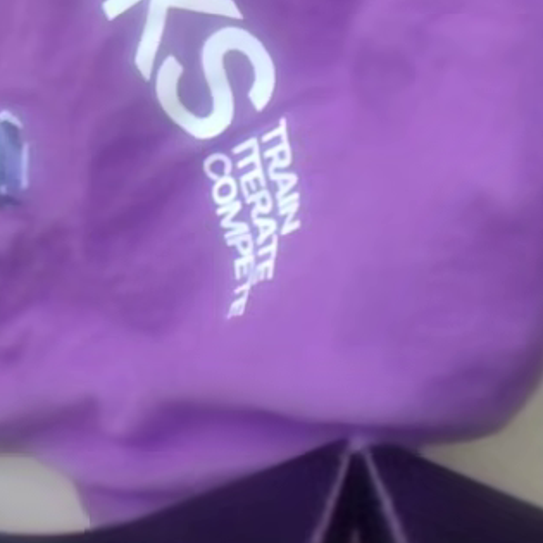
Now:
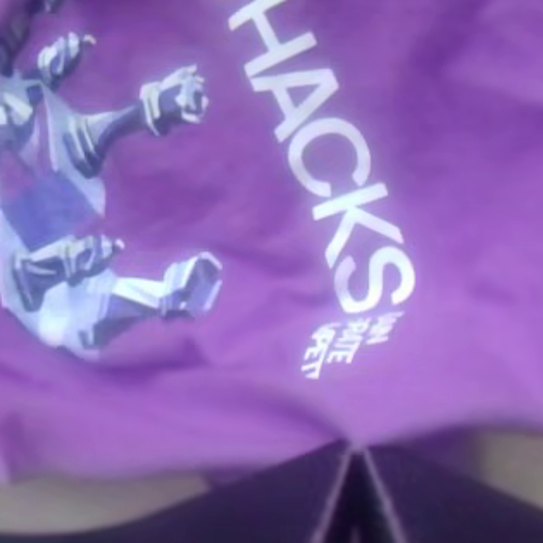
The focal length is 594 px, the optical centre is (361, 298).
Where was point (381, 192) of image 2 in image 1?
out of view
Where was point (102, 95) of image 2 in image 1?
out of view
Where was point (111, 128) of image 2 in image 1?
out of view
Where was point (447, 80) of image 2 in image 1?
out of view
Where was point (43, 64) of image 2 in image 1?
out of view
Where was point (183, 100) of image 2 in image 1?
out of view
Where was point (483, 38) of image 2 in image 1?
out of view
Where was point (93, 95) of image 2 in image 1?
out of view
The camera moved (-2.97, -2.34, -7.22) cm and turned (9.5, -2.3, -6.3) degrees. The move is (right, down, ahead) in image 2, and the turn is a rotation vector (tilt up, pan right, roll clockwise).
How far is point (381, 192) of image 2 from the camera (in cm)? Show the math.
Match in image 1: out of view, so can't triangulate
Depth ≈ 18.3 cm
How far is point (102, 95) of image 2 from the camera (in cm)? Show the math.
Match in image 1: out of view, so can't triangulate
Depth ≈ 21.4 cm
